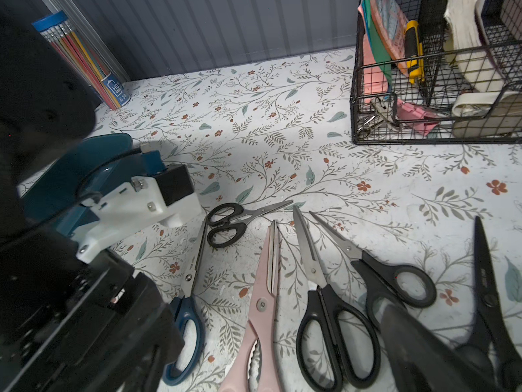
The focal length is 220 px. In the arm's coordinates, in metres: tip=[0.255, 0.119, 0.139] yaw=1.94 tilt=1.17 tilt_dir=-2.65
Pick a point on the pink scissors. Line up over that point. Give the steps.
Pink scissors: at (259, 330)
Going straight down, the gripper lands at: (321, 353)
Error right in the image ≈ -0.056 m
Error up in the image ≈ 0.018 m
Image right, in the arm's axes = (cos(yaw), sin(yaw)) = (cos(1.94), sin(1.94)) = (-0.361, 0.933)
Image up, in the arm's axes = (-sin(yaw), cos(yaw)) = (-0.933, -0.361)
Move = error right × image right + error up × image up = -0.056 × (-0.361, 0.933) + 0.018 × (-0.933, -0.361) = (0.003, -0.059) m
New position = tip + move = (0.255, 0.119) + (0.003, -0.059) = (0.258, 0.060) m
Length of the move = √(0.003² + (-0.059)²) = 0.059 m
Lined up before moving (within 0.02 m)? 0.059 ≥ 0.02, so no
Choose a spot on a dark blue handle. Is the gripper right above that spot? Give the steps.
Dark blue handle: at (186, 315)
Going straight down, the gripper lands at: (321, 353)
Error right in the image ≈ -0.139 m
Error up in the image ≈ 0.032 m
Image right, in the arm's axes = (cos(yaw), sin(yaw)) = (cos(1.94), sin(1.94)) = (-0.361, 0.933)
Image up, in the arm's axes = (-sin(yaw), cos(yaw)) = (-0.933, -0.361)
Move = error right × image right + error up × image up = -0.139 × (-0.361, 0.933) + 0.032 × (-0.933, -0.361) = (0.020, -0.141) m
New position = tip + move = (0.255, 0.119) + (0.020, -0.141) = (0.275, -0.022) m
Length of the move = √(0.020² + (-0.141)²) = 0.142 m
Lined up (within 0.02 m)? 0.142 ≥ 0.02, so no
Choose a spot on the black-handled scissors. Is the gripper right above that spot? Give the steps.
Black-handled scissors: at (221, 225)
Going straight down, the gripper lands at: (321, 353)
Error right in the image ≈ -0.119 m
Error up in the image ≈ 0.135 m
Image right, in the arm's axes = (cos(yaw), sin(yaw)) = (cos(1.94), sin(1.94)) = (-0.361, 0.933)
Image up, in the arm's axes = (-sin(yaw), cos(yaw)) = (-0.933, -0.361)
Move = error right × image right + error up × image up = -0.119 × (-0.361, 0.933) + 0.135 × (-0.933, -0.361) = (-0.083, -0.160) m
New position = tip + move = (0.255, 0.119) + (-0.083, -0.160) = (0.172, -0.041) m
Length of the move = √((-0.083)² + (-0.160)²) = 0.180 m
Lined up (within 0.02 m)? 0.180 ≥ 0.02, so no
